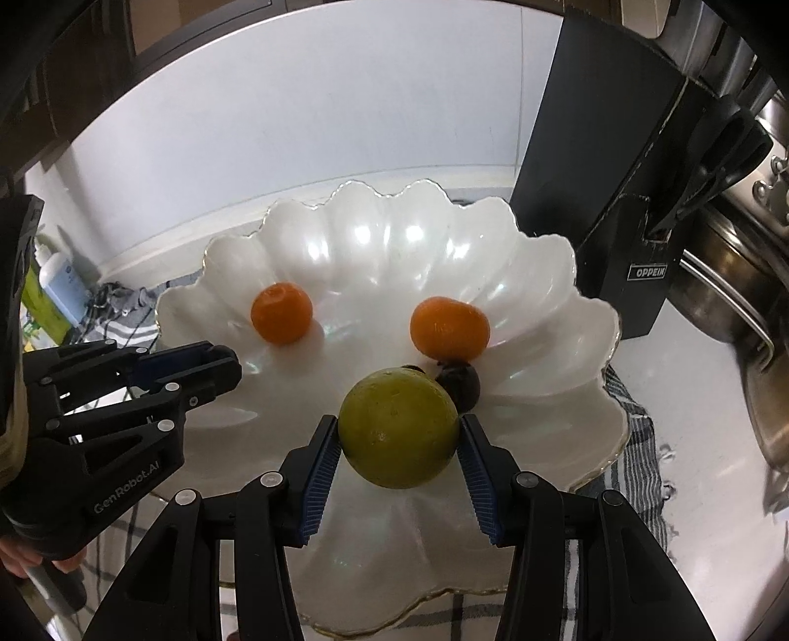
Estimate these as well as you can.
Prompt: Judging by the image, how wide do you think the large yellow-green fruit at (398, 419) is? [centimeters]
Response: ~4.2 centimeters.

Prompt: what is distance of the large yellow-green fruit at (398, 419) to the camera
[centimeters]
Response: ~9.4 centimeters.

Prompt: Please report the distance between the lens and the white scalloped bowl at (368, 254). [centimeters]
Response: ~24.2 centimeters.

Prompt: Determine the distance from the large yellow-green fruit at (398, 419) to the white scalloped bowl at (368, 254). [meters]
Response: ~0.178 meters.

